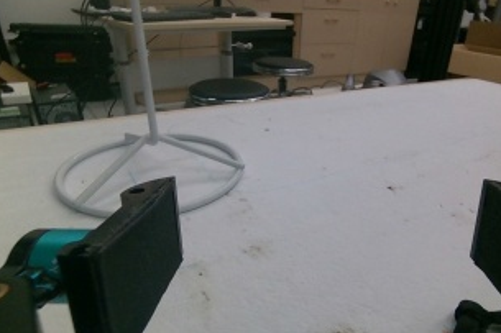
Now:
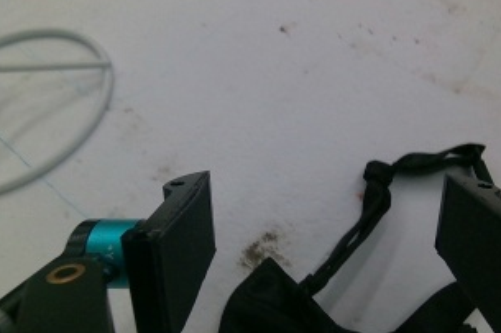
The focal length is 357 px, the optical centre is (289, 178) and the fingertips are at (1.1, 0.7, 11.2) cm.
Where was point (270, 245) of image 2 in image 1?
out of view
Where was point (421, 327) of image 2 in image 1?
out of view
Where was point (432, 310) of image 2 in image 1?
out of view
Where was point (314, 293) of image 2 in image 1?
out of view
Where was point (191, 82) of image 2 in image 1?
[302, 198]
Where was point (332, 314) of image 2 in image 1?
out of view
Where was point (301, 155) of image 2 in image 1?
[389, 278]
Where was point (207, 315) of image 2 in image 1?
out of view
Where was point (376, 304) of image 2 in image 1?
out of view
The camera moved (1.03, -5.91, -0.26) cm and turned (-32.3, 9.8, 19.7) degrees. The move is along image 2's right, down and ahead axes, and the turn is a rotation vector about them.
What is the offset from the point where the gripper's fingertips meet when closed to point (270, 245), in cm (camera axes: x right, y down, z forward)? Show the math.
Same point in image 1: out of view, so can't triangulate
Depth by eye ≈ 17.3 cm
Right of the camera = (x − centre x) × depth ÷ focal length = (270 − 289) × 17.3 ÷ 357 = -0.9 cm
Down from the camera = (y − centre y) × depth ÷ focal length = (245 − 178) × 17.3 ÷ 357 = 3.2 cm
Offset = (right, down, depth) − fingertips = (-0.9, 3.2, 17.3) − (1.1, 0.7, 11.2) = (-2.0, 2.5, 6.1) cm
Is that point where the fingertips would close? no
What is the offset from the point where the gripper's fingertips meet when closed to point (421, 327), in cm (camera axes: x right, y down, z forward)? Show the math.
Same point in image 1: out of view, so can't triangulate
Depth by eye ≈ 14.5 cm
Right of the camera = (x − centre x) × depth ÷ focal length = (421 − 289) × 14.5 ÷ 357 = 5.4 cm
Down from the camera = (y − centre y) × depth ÷ focal length = (327 − 178) × 14.5 ÷ 357 = 6.1 cm
Offset = (right, down, depth) − fingertips = (5.4, 6.1, 14.5) − (1.1, 0.7, 11.2) = (4.3, 5.4, 3.3) cm
Is that point where the fingertips would close? no
